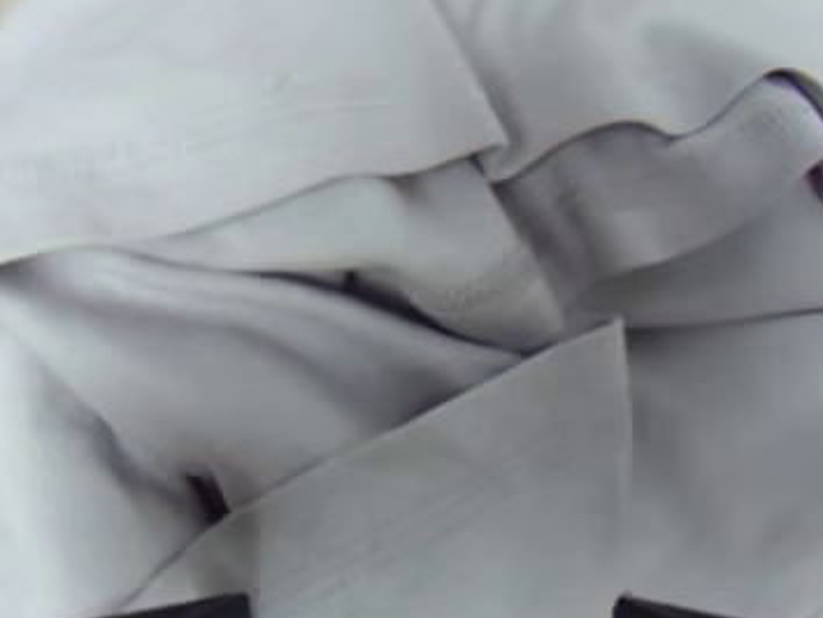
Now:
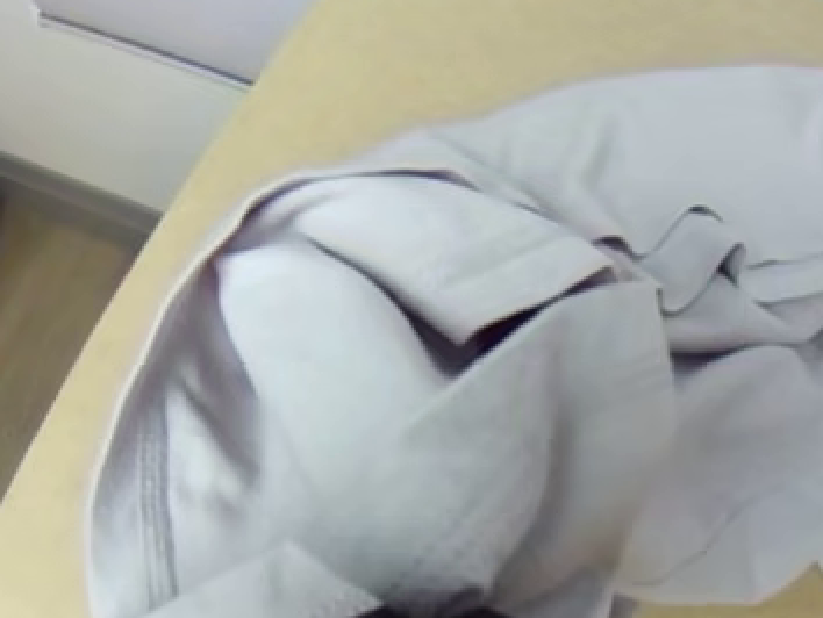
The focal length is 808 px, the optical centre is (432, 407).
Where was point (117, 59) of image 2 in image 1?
out of view
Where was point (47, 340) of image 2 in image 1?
out of view
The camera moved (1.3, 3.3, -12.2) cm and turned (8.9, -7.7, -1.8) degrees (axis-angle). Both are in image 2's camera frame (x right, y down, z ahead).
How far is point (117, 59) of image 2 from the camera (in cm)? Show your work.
Same point in image 1: out of view, so can't triangulate
Depth ≈ 75.8 cm
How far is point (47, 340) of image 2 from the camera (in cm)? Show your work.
Same point in image 1: out of view, so can't triangulate
Depth ≈ 110.2 cm
